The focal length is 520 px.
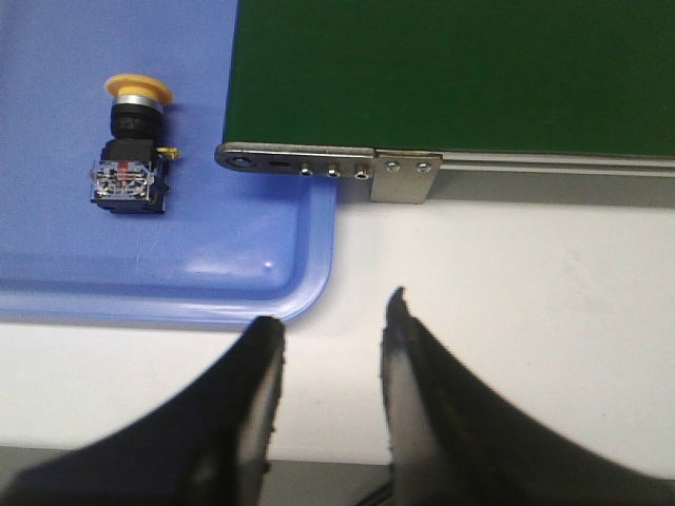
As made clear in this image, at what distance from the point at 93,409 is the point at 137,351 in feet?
0.123

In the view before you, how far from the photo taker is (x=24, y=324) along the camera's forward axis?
0.985 feet

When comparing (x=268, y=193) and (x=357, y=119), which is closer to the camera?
(x=357, y=119)

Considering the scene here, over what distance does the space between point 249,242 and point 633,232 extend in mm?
235

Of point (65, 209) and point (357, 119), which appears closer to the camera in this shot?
point (357, 119)

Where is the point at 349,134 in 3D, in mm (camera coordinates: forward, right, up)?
(259, 6, 48)

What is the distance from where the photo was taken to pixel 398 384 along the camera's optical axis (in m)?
0.103

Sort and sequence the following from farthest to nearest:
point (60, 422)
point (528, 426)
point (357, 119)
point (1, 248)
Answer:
point (1, 248), point (60, 422), point (357, 119), point (528, 426)

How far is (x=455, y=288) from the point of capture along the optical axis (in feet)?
1.024

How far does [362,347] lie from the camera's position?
30.2 cm

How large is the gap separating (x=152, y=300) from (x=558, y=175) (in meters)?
0.255

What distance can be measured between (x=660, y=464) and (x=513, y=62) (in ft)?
0.771

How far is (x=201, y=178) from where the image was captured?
32.4 centimetres

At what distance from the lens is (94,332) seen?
299mm

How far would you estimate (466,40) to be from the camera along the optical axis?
0.895ft

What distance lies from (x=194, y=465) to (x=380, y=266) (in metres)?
0.256

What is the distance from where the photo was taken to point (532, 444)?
6.9 centimetres

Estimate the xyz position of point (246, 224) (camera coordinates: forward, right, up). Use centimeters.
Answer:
(31.6, -5.6, 0.3)

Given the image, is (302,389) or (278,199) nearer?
(302,389)

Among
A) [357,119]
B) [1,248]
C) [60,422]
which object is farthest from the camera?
[1,248]

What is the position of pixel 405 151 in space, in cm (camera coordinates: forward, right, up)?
(25.7, 3.3, 3.9)

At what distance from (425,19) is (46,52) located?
254 millimetres

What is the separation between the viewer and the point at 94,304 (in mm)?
278
